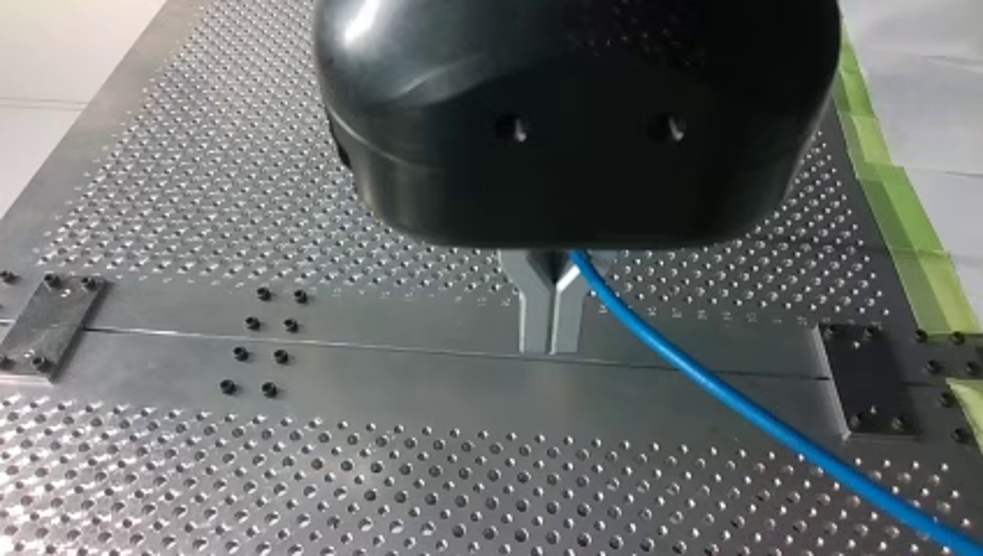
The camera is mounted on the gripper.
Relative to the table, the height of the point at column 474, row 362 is 0.0 inches.
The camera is 17.2 inches above the table.
